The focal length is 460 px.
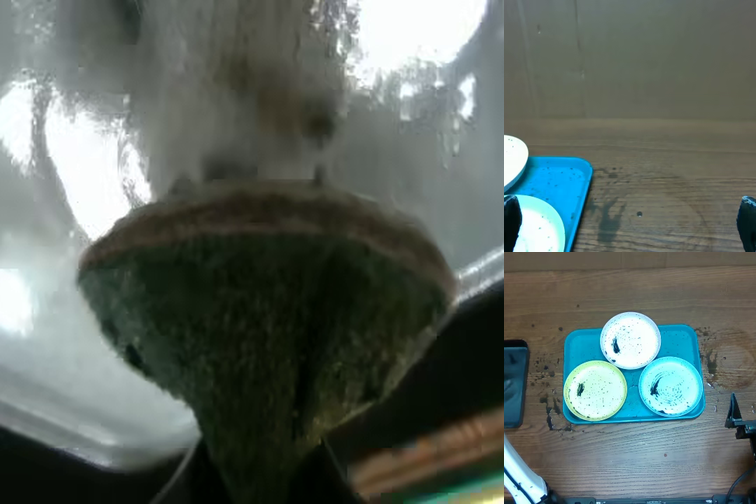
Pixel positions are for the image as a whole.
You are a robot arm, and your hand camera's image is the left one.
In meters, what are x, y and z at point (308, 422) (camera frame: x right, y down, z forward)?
(0.008, 0.023, 0.062)

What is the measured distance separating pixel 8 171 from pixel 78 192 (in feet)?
0.051

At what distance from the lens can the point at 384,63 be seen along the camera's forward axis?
8.9 cm

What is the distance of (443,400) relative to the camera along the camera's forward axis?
123 mm

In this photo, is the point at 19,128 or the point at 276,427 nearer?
the point at 276,427

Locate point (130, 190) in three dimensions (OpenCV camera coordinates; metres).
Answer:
(-0.028, -0.015, 0.107)

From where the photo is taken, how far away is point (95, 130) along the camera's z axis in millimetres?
98

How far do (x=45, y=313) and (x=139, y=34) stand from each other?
8.7 cm

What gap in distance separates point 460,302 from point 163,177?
0.090 meters

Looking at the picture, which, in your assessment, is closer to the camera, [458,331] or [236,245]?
[236,245]

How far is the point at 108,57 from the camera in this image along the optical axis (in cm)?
8.8

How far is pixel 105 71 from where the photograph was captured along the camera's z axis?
90 mm

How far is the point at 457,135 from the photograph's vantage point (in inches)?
3.87

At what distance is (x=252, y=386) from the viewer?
0.204ft

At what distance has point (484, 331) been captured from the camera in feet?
0.403

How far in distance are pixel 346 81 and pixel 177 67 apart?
3.4 centimetres

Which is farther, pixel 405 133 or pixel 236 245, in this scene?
pixel 405 133

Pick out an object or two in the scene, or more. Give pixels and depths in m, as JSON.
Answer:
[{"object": "green-brown sponge", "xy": [272, 337], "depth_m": 0.063}]
